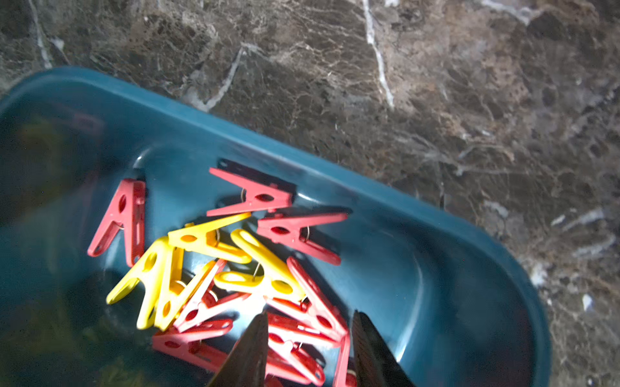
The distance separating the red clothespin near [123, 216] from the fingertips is 139 millimetres.
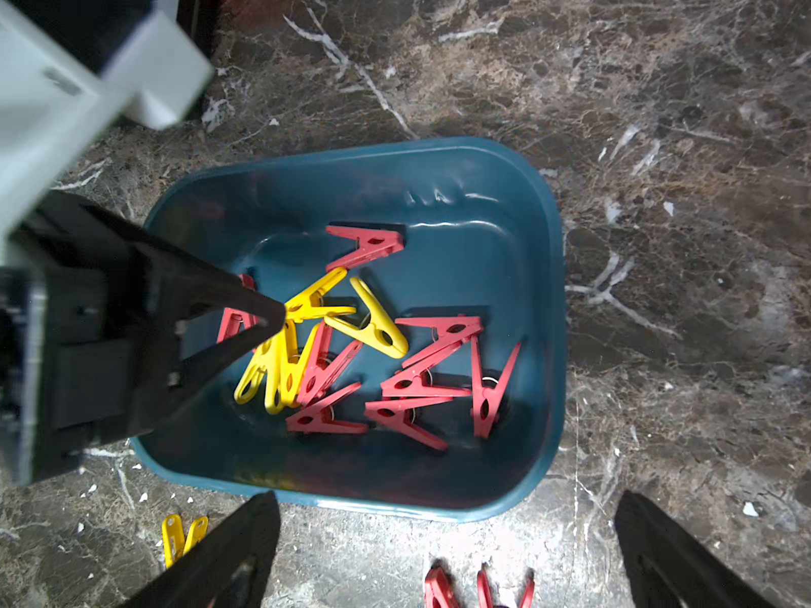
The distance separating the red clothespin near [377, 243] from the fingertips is 170 millimetres.
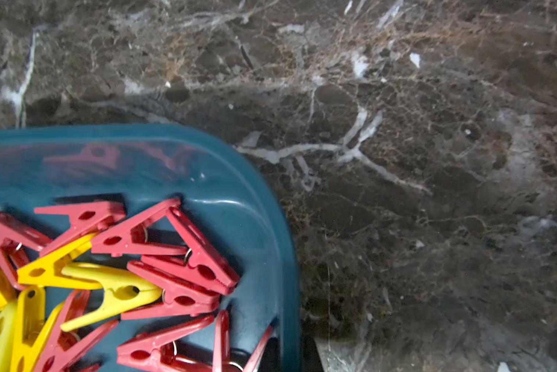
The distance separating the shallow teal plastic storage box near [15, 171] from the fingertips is 163 millimetres.
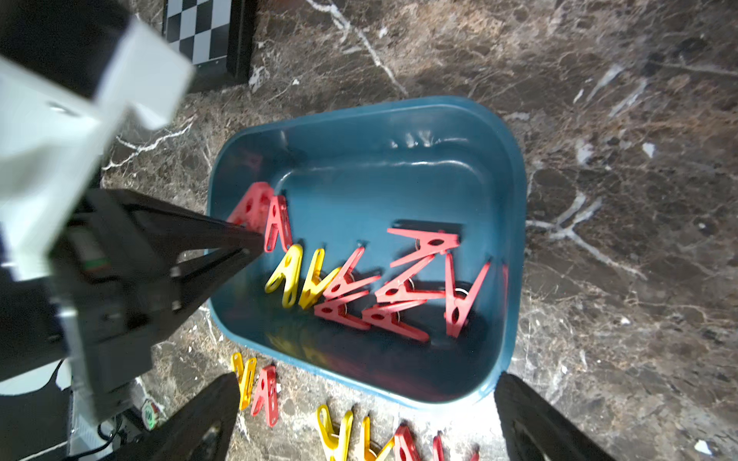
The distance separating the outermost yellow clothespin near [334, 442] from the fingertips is 191 millimetres.
